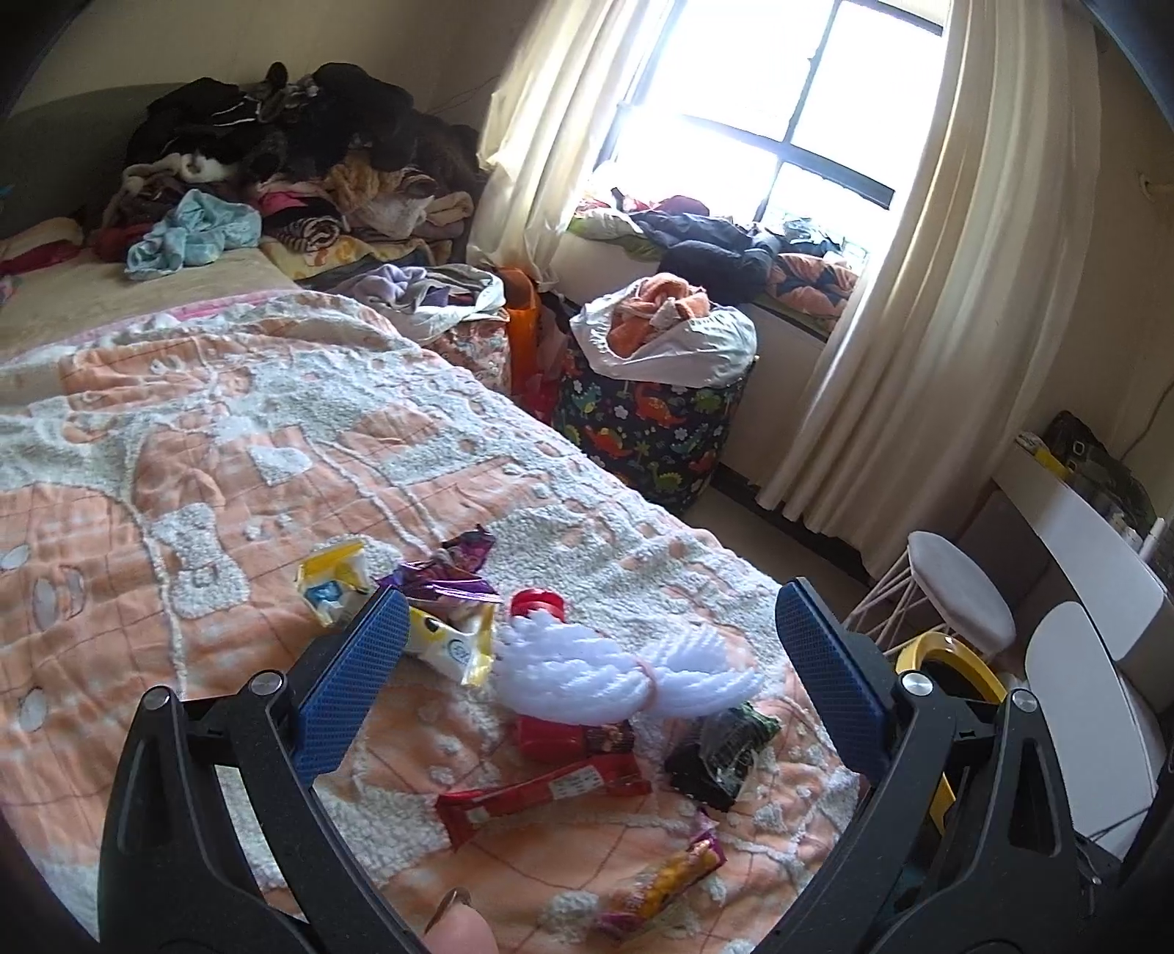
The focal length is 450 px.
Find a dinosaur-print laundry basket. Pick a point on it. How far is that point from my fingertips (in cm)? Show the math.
Where the fingertips would meet: pixel (585, 585), depth ≈ 13.1 cm
Dinosaur-print laundry basket: pixel (658, 435), depth ≈ 115.5 cm
Ahead = object depth - fingertip depth = 115.5 - 13.1 = 102.4 cm
Right of the fingertips ≈ 18.7 cm
Down from the fingertips ≈ -11.8 cm
Straight-line distance = √(ahead² + right² + down²) = √(102.4² + 18.7² + (-11.8)²) = 104.8 cm
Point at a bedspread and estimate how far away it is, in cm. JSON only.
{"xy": [348, 442], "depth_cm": 33.6}
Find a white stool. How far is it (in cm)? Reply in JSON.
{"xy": [935, 574], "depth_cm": 66.4}
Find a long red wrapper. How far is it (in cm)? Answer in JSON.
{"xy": [462, 813], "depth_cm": 13.2}
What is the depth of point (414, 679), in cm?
19.1
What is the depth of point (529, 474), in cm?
35.7
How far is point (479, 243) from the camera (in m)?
1.54
